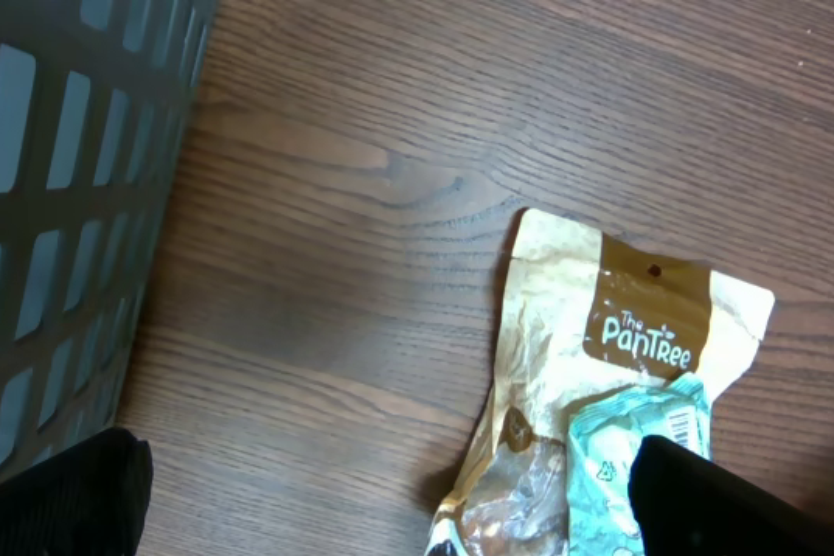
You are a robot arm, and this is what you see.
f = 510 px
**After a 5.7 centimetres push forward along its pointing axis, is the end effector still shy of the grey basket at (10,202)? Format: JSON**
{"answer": false}

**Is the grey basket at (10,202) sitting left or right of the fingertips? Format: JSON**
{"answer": "left"}

